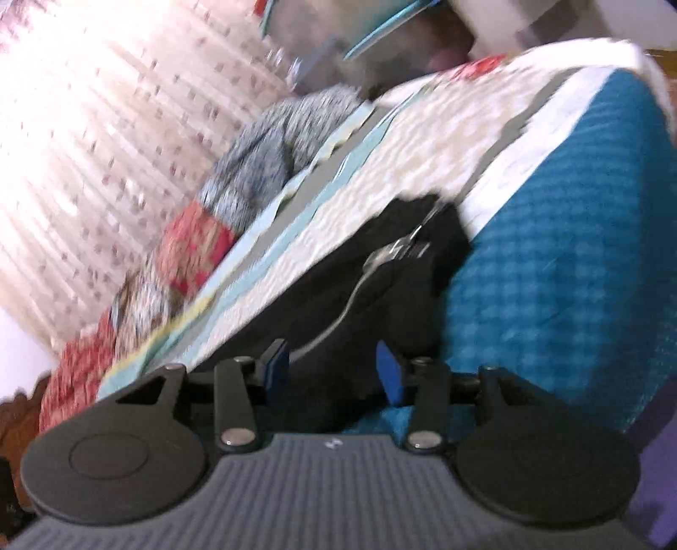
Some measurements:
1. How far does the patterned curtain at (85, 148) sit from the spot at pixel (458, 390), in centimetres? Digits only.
162.3
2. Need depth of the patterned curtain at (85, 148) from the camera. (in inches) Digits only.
40.8
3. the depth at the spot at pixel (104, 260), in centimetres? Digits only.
120.2
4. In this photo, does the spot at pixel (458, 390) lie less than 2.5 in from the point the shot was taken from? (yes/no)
no
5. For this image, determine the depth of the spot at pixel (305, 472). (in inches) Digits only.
1.8
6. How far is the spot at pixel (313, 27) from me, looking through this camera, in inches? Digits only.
32.4
